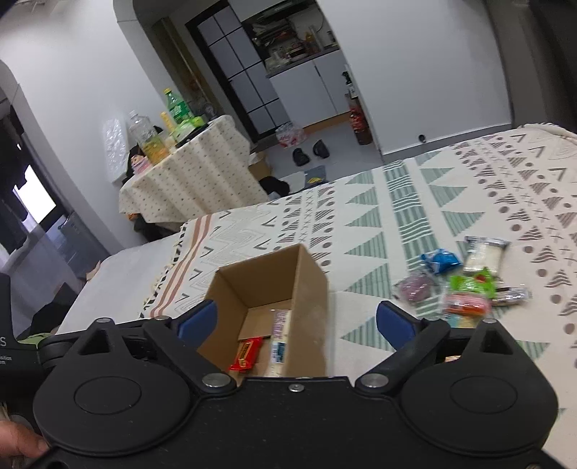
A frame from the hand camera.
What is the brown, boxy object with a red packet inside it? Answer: A cardboard box
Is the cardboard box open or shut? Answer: The cardboard box is open at the side facing the camera.
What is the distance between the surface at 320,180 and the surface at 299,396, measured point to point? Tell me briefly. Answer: The surface at 299,396 lies at a distance from the surface at 320,180 of about 1750 millimeters.
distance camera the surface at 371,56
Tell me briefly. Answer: The depth of the surface at 371,56 is 1150 millimeters.
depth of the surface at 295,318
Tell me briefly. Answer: Seen from the camera, the surface at 295,318 lies at a depth of 260 millimeters.
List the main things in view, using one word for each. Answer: Box, packets, bedspread, table, bottles, shoes, gripper
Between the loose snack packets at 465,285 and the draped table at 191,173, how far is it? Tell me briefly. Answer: The draped table at 191,173 and the loose snack packets at 465,285 are 884 millimeters apart.
